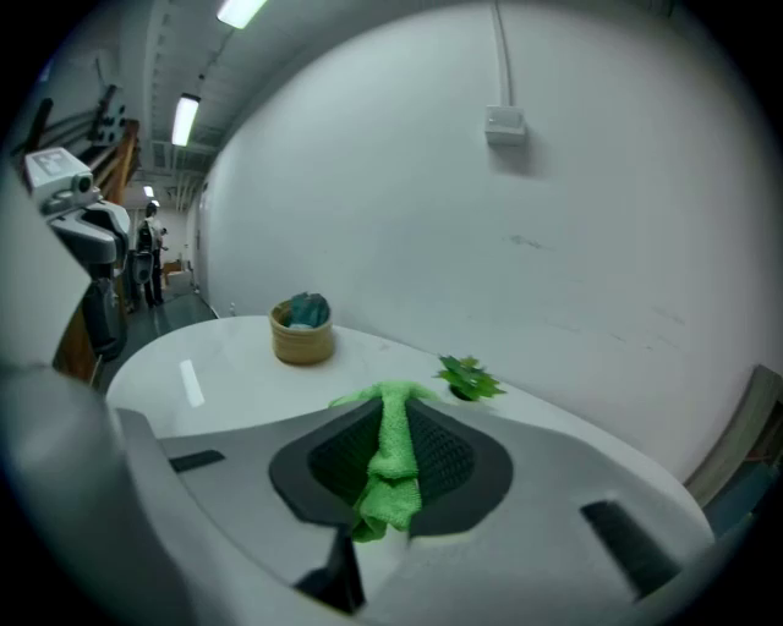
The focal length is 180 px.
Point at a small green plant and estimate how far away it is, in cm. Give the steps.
Position in the image: (465, 379)
Edge pixels: (444, 355), (487, 398)
Size in the image = sqrt((487 - 444)^2 + (398 - 355)^2) = 61 px
True size: about 9.2 cm
Depth = focal length * true size / size in the image = 180 * 9.2 / 61 = 27.1 cm
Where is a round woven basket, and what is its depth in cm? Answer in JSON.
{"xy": [304, 333], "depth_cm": 31.4}
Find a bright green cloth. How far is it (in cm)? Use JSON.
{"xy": [393, 455], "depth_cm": 8.5}
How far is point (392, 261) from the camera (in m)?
0.49
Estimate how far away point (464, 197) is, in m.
0.37
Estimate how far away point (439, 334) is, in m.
0.46
